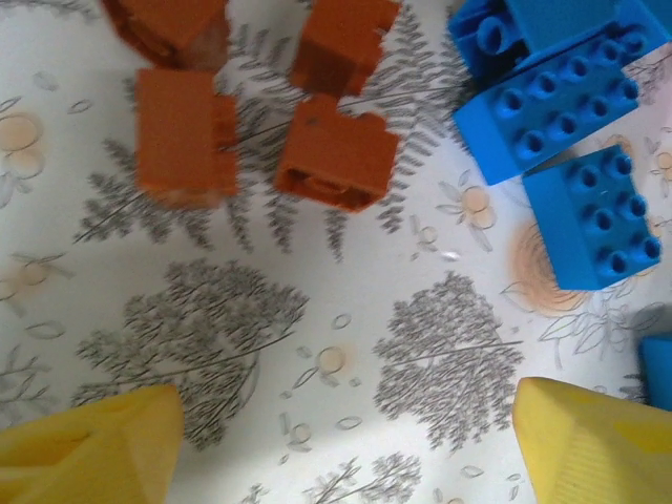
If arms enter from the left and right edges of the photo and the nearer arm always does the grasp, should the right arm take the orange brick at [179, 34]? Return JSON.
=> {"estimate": "no"}
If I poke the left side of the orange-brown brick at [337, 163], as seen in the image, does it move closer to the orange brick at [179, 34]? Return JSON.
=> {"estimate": "no"}
